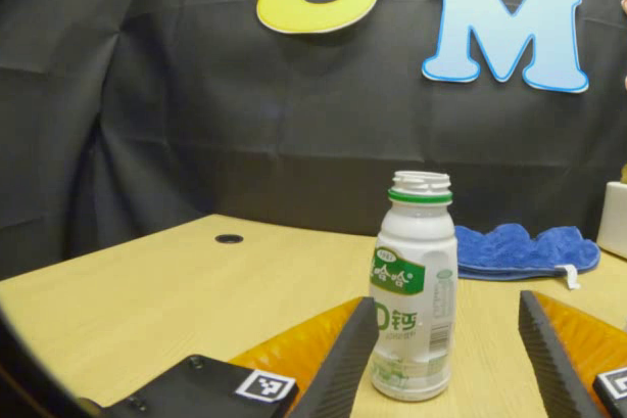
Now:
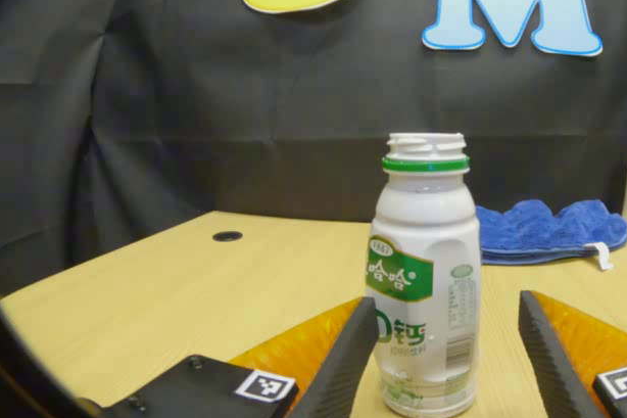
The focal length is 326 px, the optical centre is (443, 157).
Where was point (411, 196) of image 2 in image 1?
[409, 219]
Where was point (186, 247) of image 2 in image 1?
[188, 247]
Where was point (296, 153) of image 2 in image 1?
[298, 167]
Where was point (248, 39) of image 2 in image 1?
[260, 54]
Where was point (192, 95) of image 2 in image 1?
[202, 103]
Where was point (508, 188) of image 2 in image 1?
[491, 211]
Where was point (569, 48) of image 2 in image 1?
[557, 85]
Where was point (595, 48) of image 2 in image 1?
[582, 85]
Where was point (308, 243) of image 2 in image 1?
[305, 251]
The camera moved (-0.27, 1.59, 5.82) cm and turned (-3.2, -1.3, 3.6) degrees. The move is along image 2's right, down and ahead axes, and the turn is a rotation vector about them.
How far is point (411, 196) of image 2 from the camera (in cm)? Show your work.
Match in image 1: (409, 219)
Lens distortion: too large to triangulate
Estimated depth ≈ 13.5 cm
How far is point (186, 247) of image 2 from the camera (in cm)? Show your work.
Match in image 1: (188, 247)
Lens distortion: too large to triangulate
Estimated depth ≈ 40.7 cm
